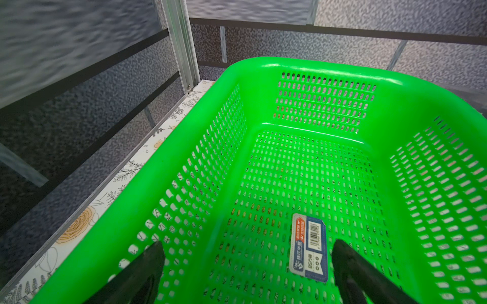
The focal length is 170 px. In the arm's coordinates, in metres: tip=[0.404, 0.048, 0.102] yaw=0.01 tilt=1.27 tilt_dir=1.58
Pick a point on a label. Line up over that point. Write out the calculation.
Label: at (308, 258)
Where the gripper would land: (246, 282)
Offset right in the image ≈ 0.060 m
Offset up in the image ≈ 0.017 m
Image right, in the arm's axes = (cos(yaw), sin(yaw)) = (cos(0.01), sin(0.01)) = (1.000, 0.010)
Image up, in the arm's axes = (-sin(yaw), cos(yaw)) = (-0.010, 1.000)
Move = offset right * image right + offset up * image up = 0.060 * (1.000, 0.010) + 0.017 * (-0.010, 1.000) = (0.060, 0.018) m
Target = tip + move = (0.404, 0.048) + (0.060, 0.018) = (0.464, 0.066) m
Length of the move = sqrt(0.060^2 + 0.018^2) = 0.063 m
Lined up before moving (within 0.02 m)? 0.063 >= 0.02, so no
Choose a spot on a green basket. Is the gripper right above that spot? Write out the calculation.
Green basket: at (354, 147)
Where the gripper would land: (246, 282)
Offset right in the image ≈ 0.163 m
Offset up in the image ≈ 0.155 m
Image right, in the arm's axes = (cos(yaw), sin(yaw)) = (cos(0.01), sin(0.01)) = (1.000, 0.010)
Image up, in the arm's axes = (-sin(yaw), cos(yaw)) = (-0.010, 1.000)
Move = offset right * image right + offset up * image up = 0.163 * (1.000, 0.010) + 0.155 * (-0.010, 1.000) = (0.161, 0.157) m
Target = tip + move = (0.404, 0.048) + (0.161, 0.157) = (0.565, 0.205) m
Length of the move = sqrt(0.161^2 + 0.157^2) = 0.225 m
Lined up (within 0.02 m)? 0.225 >= 0.02, so no
